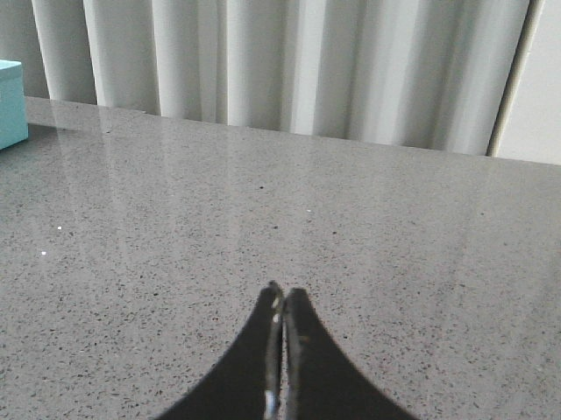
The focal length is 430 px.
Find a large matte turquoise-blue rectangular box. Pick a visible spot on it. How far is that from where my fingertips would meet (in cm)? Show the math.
Where the fingertips would meet: pixel (286, 317), depth ≈ 11.7 cm
Large matte turquoise-blue rectangular box: pixel (12, 104), depth ≈ 56.8 cm
Ahead = object depth - fingertip depth = 56.8 - 11.7 = 45.1 cm
Right of the fingertips ≈ -35.7 cm
Down from the fingertips ≈ -15.8 cm
Total distance = sqrt(ahead^2 + right^2 + down^2) = sqrt(45.1^2 + (-35.7)^2 + (-15.8)^2) = 59.7 cm
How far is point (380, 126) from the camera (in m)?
0.679
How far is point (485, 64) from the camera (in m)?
0.601
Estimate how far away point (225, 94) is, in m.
0.716
